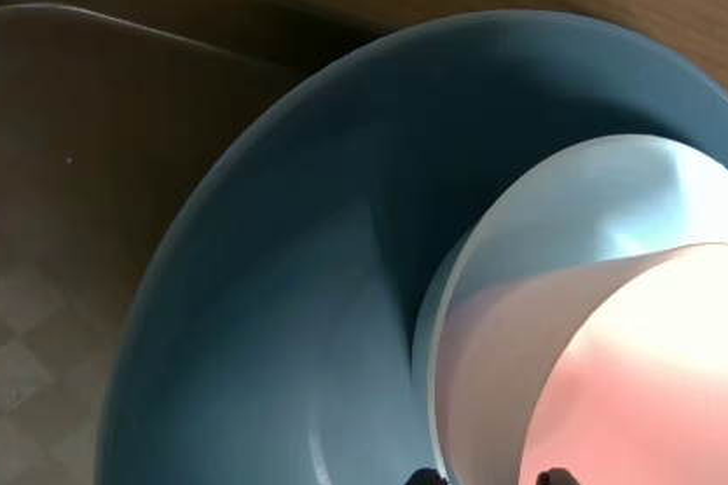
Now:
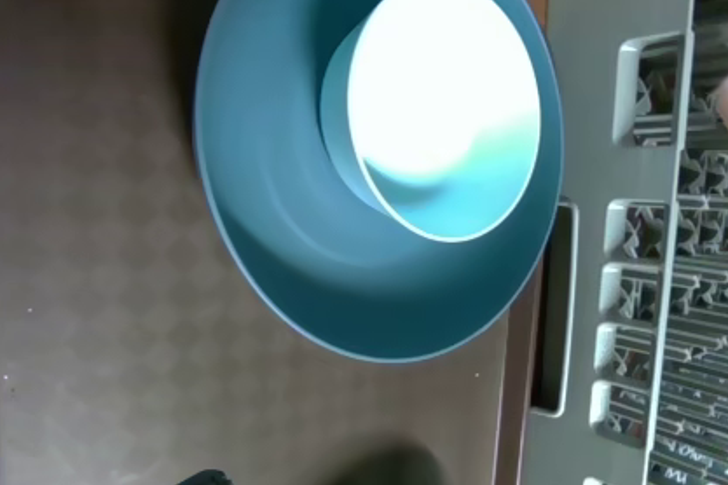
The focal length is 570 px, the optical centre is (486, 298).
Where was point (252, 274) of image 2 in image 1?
out of view
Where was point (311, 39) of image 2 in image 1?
[409, 236]
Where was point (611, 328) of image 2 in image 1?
out of view
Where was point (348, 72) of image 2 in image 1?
[442, 309]
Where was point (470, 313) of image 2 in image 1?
out of view
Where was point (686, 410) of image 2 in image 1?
out of view
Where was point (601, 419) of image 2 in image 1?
out of view
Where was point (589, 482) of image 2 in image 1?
out of view
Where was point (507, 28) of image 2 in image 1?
out of view
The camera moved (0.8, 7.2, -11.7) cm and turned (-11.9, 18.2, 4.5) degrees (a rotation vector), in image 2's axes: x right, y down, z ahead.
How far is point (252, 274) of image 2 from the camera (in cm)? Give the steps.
Match in image 1: out of view, so can't triangulate
Estimated depth ≈ 21.7 cm
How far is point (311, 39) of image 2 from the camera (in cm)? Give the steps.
Match in image 1: (409, 236)
Lens distortion: small
Without the rotation = (409, 236) rotated by (11.9, -18.2, -4.5) degrees = (189, 112)
Disparity in x = 189 − 311 = -122 px
Pixels from centre = 189 − 486 = -297 px
Depth = (focal length × move right − pixels from centre × move ahead) / disparity = (570 × 0.8 − (-297) × (-11.7)) / (-122) = (456 − 3474.9) / (-122) = -3018.9 / (-122) = 24.7 cm
